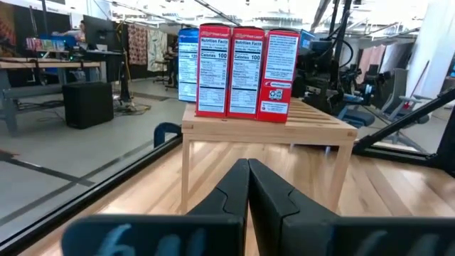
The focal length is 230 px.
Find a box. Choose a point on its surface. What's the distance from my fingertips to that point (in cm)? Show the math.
Where the fingertips would meet: pixel (250, 170), depth ~ 11.0 cm
Box: pixel (281, 39), depth ~ 29.3 cm
Forward = object depth - fingertip depth = 29.3 - 11.0 = 18.3 cm
Right of the fingertips ~ 5.7 cm
Down from the fingertips ~ -13.5 cm
Total distance = sqrt(forward**2 + right**2 + down**2) = sqrt(18.3**2 + 5.7**2 + (-13.5)**2) = 23.4 cm
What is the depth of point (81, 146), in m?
2.543
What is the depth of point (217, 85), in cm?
30.8
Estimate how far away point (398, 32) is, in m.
3.752
